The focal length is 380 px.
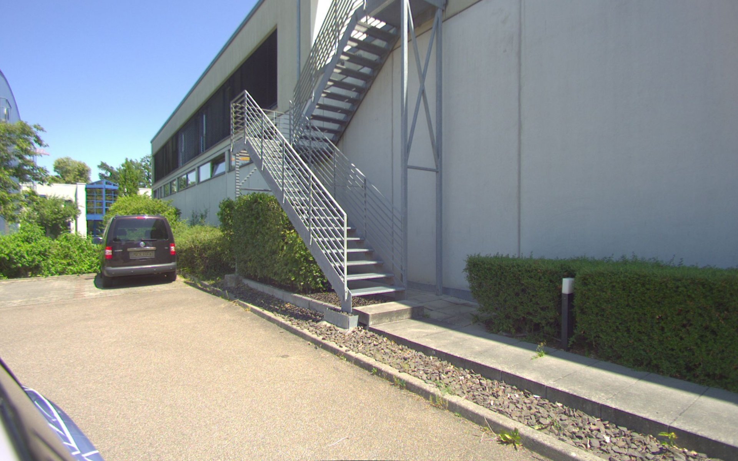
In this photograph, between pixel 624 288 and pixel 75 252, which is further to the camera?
pixel 75 252

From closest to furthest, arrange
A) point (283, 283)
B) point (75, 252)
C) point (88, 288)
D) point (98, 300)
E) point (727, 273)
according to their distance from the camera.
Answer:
point (727, 273), point (283, 283), point (98, 300), point (88, 288), point (75, 252)

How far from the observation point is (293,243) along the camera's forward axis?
6602 millimetres

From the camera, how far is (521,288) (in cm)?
428

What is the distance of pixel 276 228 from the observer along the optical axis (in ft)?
23.0

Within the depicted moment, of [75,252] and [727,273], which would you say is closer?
[727,273]

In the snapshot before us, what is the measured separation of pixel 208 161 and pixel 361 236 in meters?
15.4

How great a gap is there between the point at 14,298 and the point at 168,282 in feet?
10.5

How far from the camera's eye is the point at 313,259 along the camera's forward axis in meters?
6.90

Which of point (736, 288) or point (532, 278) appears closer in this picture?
point (736, 288)

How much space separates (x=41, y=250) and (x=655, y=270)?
1545cm

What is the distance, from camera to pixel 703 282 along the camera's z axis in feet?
9.99

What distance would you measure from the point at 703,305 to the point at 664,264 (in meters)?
1.30

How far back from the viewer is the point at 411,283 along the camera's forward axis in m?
7.55

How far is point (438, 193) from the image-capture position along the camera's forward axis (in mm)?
6660

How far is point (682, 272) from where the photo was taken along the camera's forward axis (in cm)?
338

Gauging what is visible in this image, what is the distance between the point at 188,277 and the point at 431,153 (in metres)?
8.12

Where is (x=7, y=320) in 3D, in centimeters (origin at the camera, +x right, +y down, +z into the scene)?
(-612, 153, 659)

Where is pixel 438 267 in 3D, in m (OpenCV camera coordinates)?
(1.30, 0.64, 6.59)

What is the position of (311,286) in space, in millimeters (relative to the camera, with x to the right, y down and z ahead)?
(-923, 977, 6801)

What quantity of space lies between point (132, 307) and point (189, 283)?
2.59 metres

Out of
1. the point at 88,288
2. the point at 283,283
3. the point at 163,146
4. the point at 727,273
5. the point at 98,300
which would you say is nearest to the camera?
the point at 727,273

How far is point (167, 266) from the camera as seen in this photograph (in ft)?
33.3
